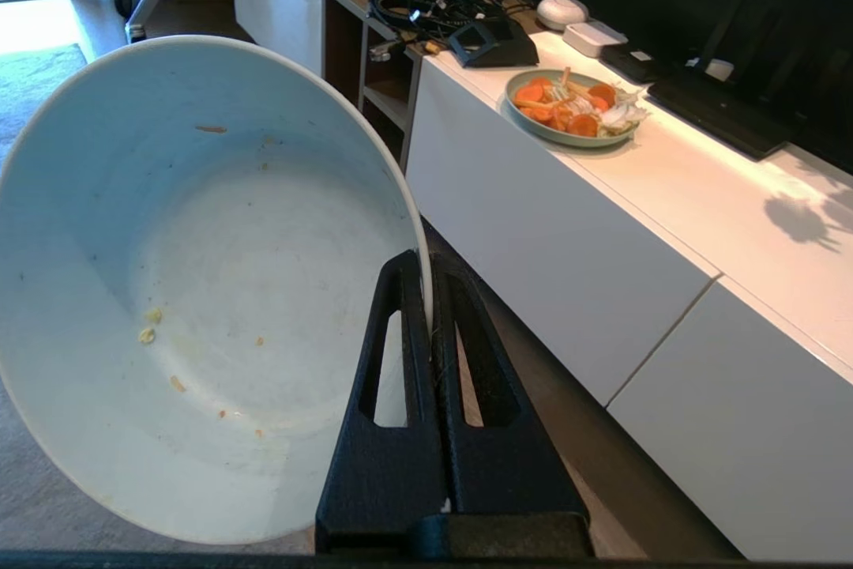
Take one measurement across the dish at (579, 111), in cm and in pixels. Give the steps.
Real size ≈ 19.7 cm
Edges: (508, 84), (632, 131)
Size in the image = sqrt((632 - 508)^2 + (131 - 84)^2) = 133 px
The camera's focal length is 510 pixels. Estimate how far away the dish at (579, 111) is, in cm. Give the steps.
Depth = focal length * real size / size in the image = 510 * 19.7 / 133 = 75.5 cm
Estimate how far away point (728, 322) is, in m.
0.573
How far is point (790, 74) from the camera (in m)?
0.771
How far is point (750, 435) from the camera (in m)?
0.598
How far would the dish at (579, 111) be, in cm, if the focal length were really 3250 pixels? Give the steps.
Depth = focal length * real size / size in the image = 3250 * 19.7 / 133 = 481.4 cm
